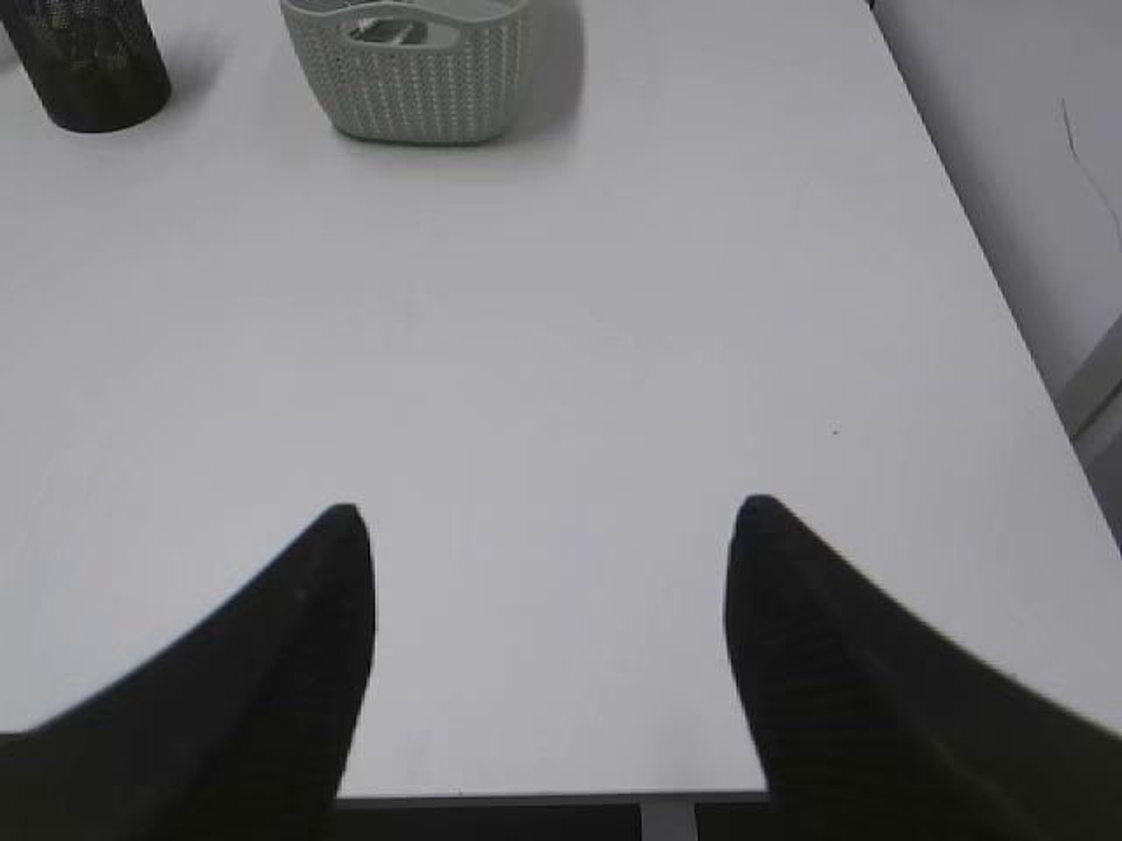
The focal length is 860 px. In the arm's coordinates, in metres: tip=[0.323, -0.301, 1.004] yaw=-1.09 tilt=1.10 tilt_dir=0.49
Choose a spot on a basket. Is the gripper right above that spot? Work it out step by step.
Basket: at (421, 69)
Going straight down, the gripper lands: below the image
Offset right in the image ≈ -0.069 m
Offset up in the image ≈ 0.381 m
Image right, in the arm's axes = (cos(yaw), sin(yaw)) = (cos(-1.09), sin(-1.09)) = (0.462, -0.887)
Image up, in the arm's axes = (-sin(yaw), cos(yaw)) = (0.887, 0.462)
Move = offset right × image right + offset up × image up = -0.069 × (0.462, -0.887) + 0.381 × (0.887, 0.462) = (0.306, 0.237) m
Target = tip + move = (0.323, -0.301) + (0.306, 0.237) = (0.629, -0.064) m
Distance to move = √(0.306² + 0.237²) = 0.387 m
Lined up (within 0.02 m)? 0.387 ≥ 0.02, so no
